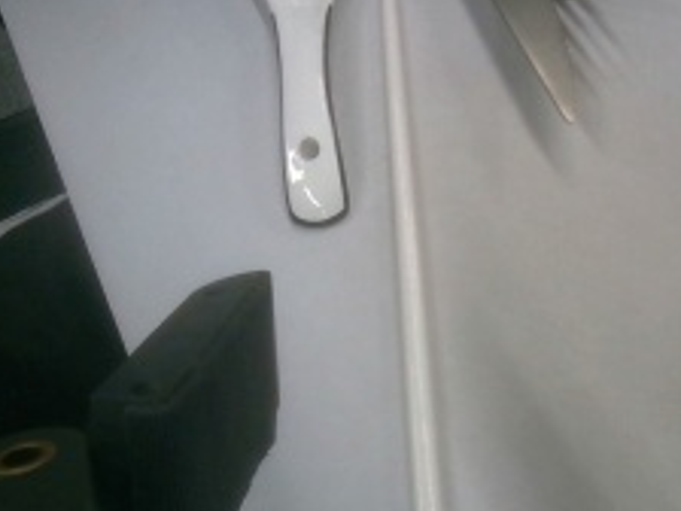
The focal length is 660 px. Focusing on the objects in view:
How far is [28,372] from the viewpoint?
0.806ft

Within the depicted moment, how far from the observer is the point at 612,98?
0.186 metres

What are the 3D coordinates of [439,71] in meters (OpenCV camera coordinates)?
(0.031, -0.057, 0.202)

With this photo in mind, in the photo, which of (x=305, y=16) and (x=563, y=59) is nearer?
(x=563, y=59)

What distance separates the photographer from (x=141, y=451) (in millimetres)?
68

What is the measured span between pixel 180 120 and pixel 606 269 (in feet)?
0.453

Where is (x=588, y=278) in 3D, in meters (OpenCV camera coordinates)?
(0.066, 0.006, 0.170)

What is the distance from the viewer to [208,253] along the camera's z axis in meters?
0.199

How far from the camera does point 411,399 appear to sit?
0.170 metres

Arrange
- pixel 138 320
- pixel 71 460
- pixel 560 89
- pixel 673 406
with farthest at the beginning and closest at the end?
pixel 138 320, pixel 560 89, pixel 673 406, pixel 71 460

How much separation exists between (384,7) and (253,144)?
2.43 inches

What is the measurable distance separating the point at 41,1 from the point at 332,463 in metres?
0.192

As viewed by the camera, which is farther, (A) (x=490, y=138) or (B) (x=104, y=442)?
(A) (x=490, y=138)

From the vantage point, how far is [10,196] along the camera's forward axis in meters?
0.366

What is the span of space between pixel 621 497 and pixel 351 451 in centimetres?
6.8

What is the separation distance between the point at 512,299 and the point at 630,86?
74 mm

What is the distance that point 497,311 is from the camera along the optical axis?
17.3cm

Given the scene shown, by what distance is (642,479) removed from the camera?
150 millimetres

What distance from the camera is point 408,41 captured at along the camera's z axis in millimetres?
208

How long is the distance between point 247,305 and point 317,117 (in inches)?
4.42

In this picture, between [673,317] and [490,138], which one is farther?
[490,138]

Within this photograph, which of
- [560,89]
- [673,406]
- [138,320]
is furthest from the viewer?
[138,320]

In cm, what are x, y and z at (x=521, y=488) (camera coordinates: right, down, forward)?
(4.4, 5.7, 15.6)
